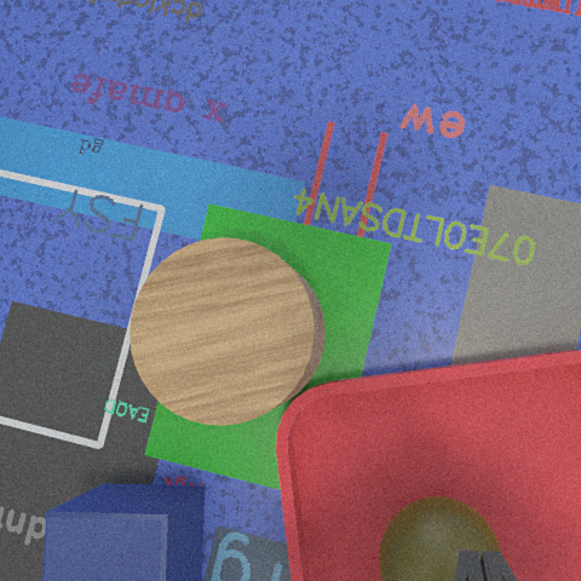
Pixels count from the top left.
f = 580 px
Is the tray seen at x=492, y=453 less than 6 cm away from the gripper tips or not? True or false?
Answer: False.
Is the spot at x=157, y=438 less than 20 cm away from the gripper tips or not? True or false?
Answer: True.
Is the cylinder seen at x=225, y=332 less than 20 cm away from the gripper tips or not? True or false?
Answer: True.
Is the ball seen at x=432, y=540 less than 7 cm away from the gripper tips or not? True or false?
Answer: True.
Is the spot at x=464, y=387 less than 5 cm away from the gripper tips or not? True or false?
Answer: False.
